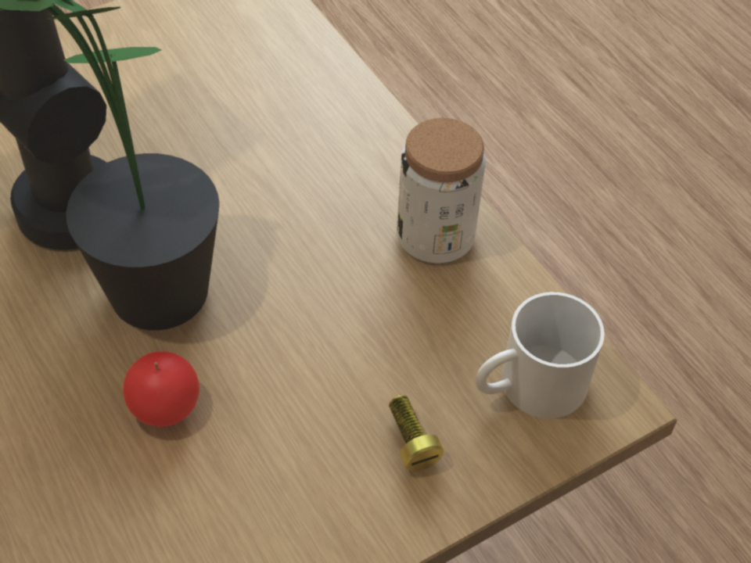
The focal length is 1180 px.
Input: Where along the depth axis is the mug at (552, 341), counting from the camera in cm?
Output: 113.7
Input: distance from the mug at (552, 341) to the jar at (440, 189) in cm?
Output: 18.2
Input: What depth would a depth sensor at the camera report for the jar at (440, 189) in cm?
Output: 111.5
